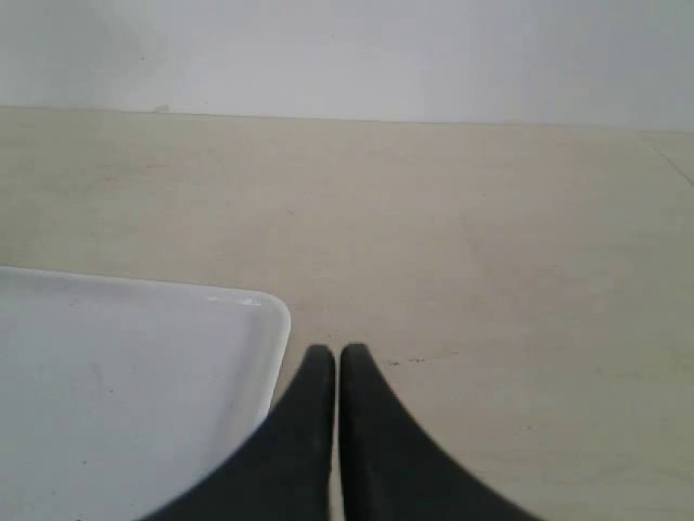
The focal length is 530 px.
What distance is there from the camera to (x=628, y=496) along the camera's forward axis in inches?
10.82

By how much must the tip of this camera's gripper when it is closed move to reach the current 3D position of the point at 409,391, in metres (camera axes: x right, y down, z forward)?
(0.039, 0.062, 0.206)

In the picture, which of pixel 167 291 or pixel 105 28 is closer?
pixel 167 291

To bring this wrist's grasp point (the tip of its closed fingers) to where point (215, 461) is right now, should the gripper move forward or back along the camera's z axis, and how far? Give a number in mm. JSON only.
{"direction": "forward", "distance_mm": 166}

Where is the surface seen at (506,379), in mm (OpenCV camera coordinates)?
(101, 88, 336)

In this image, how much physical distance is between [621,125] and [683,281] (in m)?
0.312

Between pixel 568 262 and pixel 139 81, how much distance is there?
0.537 m

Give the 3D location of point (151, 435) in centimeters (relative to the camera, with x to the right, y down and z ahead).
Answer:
(-10.8, 10.9, 29.8)

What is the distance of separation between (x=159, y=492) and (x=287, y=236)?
23.6 centimetres

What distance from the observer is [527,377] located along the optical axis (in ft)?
1.111

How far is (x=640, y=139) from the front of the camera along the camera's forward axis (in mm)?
659

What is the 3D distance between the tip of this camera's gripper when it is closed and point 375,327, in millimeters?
255

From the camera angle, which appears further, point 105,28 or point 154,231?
point 105,28

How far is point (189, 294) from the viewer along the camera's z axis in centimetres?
39.7

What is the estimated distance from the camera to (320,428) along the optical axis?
82 millimetres

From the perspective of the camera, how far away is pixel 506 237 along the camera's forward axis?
0.470 m

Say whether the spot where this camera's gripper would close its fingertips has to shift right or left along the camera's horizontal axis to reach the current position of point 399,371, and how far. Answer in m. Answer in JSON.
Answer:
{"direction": "right", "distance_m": 0.035}

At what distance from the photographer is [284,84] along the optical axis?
0.658 metres

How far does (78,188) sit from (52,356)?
228mm

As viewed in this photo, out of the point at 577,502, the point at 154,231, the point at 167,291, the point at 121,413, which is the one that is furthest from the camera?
the point at 154,231

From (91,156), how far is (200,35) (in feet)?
0.616

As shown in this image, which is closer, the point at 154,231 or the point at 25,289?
the point at 25,289

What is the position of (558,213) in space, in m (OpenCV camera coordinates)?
(0.201, -0.023, 0.506)

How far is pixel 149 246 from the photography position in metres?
0.445

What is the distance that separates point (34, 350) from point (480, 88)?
0.536 metres

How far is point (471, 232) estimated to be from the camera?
47.5 cm

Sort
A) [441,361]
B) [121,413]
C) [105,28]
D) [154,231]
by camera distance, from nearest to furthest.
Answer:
1. [121,413]
2. [441,361]
3. [154,231]
4. [105,28]
